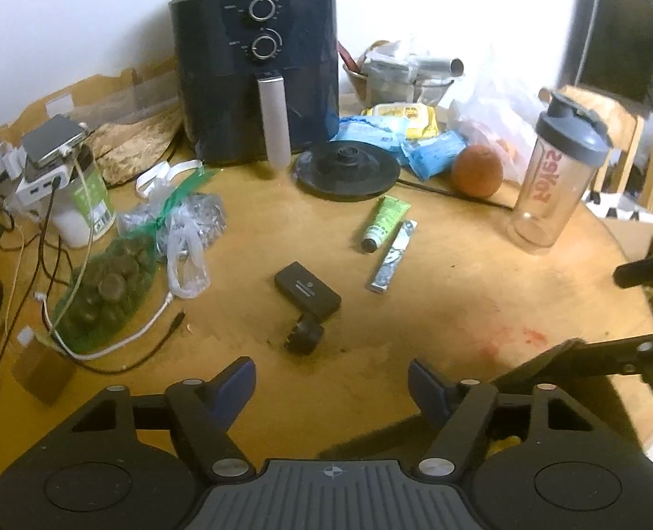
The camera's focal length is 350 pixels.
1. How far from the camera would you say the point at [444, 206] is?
approx. 18.4 inches
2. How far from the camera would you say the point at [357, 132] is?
approx. 22.2 inches
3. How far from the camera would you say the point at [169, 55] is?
approx. 25.3 inches
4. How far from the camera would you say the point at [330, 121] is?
approx. 21.7 inches
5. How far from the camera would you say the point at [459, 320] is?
approx. 13.4 inches
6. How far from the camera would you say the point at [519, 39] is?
approx. 32.4 inches
